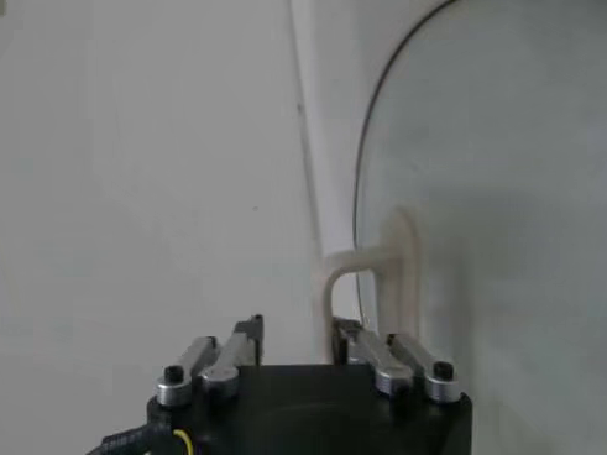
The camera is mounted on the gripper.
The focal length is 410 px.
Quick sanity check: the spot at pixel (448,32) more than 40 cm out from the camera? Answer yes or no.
no
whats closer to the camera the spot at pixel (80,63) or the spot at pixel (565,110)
the spot at pixel (565,110)
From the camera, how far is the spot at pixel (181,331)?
48.8 cm
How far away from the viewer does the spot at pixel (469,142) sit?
18.2 cm
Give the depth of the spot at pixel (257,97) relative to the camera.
46.3 cm
